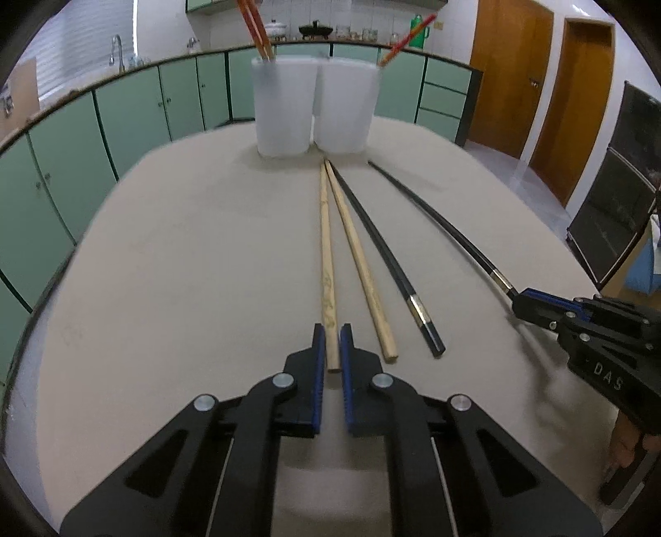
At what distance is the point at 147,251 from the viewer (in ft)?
0.569

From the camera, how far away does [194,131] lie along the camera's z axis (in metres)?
1.534

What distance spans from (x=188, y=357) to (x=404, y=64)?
85.71 inches

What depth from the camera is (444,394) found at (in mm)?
116

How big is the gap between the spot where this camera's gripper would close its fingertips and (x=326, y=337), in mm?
4

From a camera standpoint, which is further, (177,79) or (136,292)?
(177,79)

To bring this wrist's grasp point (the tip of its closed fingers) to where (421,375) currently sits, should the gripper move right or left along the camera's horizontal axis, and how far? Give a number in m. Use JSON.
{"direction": "right", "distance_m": 0.049}

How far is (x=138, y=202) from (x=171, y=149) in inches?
6.24

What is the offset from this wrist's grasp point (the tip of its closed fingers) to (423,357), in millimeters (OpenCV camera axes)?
(52, 14, 0)

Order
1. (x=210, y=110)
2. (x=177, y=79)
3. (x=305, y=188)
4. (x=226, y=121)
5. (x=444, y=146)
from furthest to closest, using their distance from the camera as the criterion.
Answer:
1. (x=226, y=121)
2. (x=210, y=110)
3. (x=177, y=79)
4. (x=444, y=146)
5. (x=305, y=188)

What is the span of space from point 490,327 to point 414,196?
146 millimetres

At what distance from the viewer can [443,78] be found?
55.49 inches

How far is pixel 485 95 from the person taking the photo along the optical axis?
1.774 m

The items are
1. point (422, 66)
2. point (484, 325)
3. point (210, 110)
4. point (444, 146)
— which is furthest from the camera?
point (210, 110)

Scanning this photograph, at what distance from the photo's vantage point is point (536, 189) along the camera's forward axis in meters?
1.608

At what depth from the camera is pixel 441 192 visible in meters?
0.254

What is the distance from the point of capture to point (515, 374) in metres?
0.121

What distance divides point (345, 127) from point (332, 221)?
0.151 meters

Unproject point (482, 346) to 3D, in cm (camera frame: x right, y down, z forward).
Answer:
(9.5, 4.8, 13.5)

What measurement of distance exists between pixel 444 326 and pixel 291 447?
112 mm

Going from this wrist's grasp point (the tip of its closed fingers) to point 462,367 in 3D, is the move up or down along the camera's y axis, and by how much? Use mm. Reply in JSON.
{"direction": "down", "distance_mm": 22}

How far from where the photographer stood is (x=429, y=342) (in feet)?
0.445

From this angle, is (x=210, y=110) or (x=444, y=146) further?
(x=210, y=110)

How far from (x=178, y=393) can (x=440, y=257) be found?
0.200 m

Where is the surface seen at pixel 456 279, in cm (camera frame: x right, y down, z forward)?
(9.1, 0.6, 17.1)

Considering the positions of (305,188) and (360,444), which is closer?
(360,444)

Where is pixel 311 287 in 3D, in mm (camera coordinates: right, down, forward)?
(-13, 10, 160)
